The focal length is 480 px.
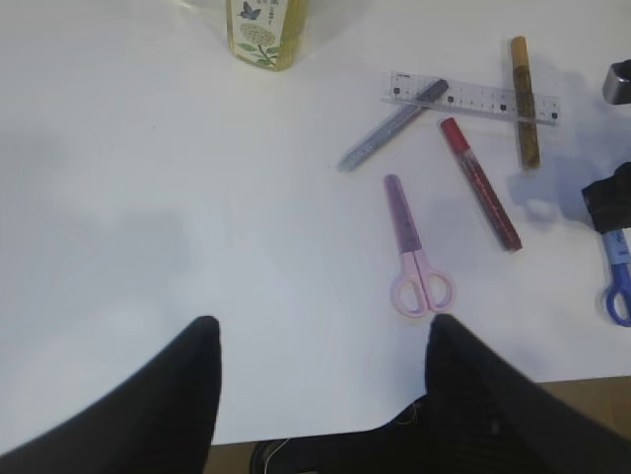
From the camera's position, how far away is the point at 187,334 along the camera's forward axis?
0.345 ft

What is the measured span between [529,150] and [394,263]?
0.163 metres

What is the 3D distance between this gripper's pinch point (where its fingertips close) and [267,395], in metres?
0.271

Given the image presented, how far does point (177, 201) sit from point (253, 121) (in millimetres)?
94

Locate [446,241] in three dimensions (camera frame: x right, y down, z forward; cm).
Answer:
(11.2, 1.8, 41.7)

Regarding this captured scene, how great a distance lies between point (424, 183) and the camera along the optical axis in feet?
1.399

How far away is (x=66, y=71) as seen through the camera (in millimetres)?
403

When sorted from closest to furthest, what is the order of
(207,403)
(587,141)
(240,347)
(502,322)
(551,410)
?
(551,410)
(207,403)
(240,347)
(502,322)
(587,141)

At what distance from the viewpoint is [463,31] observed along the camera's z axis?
467 mm

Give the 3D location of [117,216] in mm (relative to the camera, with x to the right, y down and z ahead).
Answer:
(-156, -3, 383)

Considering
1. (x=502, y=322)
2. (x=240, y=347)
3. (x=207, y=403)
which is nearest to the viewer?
(x=207, y=403)

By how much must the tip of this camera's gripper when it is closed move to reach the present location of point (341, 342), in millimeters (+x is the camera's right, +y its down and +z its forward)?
(18, 65, 266)

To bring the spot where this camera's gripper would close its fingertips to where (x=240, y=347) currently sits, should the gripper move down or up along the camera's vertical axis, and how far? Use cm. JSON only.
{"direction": "down", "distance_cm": 6.6}

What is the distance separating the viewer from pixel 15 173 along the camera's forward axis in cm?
37.9

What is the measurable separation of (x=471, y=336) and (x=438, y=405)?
0.060 feet

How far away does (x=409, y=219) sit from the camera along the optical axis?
412mm

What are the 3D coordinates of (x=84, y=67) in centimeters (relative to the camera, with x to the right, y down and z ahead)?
(-19.3, -12.7, 40.6)

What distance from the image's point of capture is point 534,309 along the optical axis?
415mm

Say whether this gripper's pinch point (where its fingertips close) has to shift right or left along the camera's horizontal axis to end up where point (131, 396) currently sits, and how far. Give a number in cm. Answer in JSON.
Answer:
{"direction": "left", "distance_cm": 3.3}

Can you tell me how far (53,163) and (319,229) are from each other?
0.217 metres

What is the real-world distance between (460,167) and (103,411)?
0.400m

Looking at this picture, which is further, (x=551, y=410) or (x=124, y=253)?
(x=124, y=253)

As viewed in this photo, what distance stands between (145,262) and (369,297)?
0.591ft

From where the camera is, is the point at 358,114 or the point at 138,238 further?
the point at 358,114

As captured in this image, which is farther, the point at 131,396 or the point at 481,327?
the point at 481,327

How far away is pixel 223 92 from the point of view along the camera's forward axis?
0.419m

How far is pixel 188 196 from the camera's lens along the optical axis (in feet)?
1.294
